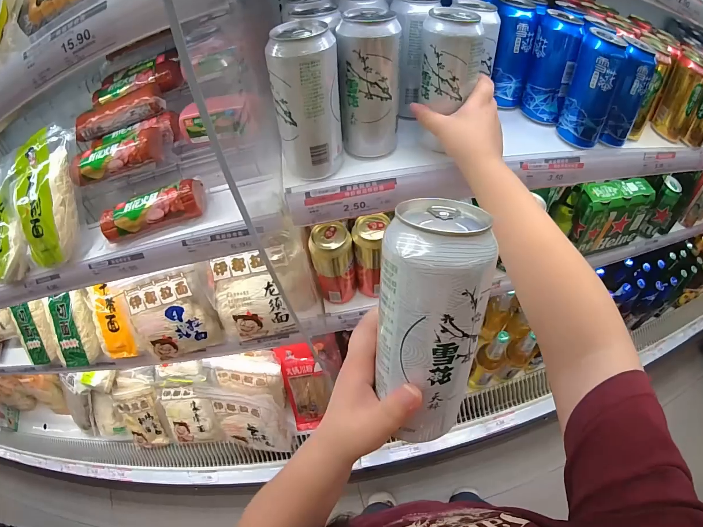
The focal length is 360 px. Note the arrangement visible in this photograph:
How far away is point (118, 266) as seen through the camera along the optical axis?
1.296 ft

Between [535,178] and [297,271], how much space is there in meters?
0.371

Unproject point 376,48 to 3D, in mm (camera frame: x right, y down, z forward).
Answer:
(20, -207, 299)

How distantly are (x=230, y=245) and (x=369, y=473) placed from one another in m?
0.883

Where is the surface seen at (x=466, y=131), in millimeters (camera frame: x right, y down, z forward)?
(111, -130, 320)

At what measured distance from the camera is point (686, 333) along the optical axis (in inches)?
34.35

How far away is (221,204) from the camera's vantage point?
16.42 inches

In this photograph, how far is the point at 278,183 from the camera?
0.385 meters

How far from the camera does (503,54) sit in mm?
387

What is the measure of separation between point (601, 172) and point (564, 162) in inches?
3.05

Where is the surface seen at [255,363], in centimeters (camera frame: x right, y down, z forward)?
(-22.4, 23.1, 78.6)

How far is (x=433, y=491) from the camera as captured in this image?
1084 mm

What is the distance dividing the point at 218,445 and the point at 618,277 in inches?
46.41

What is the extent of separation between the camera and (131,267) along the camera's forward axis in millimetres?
405

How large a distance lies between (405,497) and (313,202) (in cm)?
116.3

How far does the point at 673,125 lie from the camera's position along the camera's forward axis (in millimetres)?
390

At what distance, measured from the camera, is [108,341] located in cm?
58.7
